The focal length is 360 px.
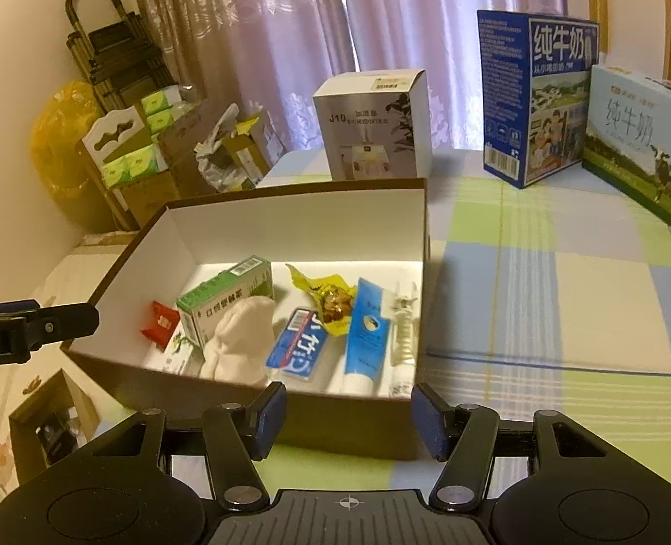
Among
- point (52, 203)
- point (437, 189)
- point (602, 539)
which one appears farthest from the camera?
point (52, 203)

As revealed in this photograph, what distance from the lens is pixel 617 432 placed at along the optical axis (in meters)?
0.223

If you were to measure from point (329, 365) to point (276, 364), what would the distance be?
1.90 inches

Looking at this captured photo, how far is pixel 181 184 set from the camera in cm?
109.4

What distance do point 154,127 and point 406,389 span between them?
140.4 cm

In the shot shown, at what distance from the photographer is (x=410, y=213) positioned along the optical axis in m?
0.377

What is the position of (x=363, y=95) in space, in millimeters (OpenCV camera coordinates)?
(33, -223, 417)

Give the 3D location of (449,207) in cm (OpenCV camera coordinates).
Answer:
(16.1, -9.4, 49.8)

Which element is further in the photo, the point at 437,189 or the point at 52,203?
the point at 52,203

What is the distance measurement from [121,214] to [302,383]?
1266 mm

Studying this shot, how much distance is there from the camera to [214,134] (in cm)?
108.2

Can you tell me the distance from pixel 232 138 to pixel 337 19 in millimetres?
655

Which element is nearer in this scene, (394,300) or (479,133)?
(394,300)

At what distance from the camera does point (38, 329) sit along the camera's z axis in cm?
13.0

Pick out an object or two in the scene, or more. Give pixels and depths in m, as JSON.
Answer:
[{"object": "checked tablecloth", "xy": [568, 307], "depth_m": 0.333}, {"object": "yellow snack bag", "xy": [325, 293], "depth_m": 0.371}, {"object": "blue-and-white pack", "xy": [301, 346], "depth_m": 0.331}, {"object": "blue tube", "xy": [367, 337], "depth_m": 0.336}]

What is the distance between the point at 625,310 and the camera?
308 millimetres

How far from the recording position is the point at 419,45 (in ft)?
3.892

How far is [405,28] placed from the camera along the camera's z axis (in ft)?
3.785
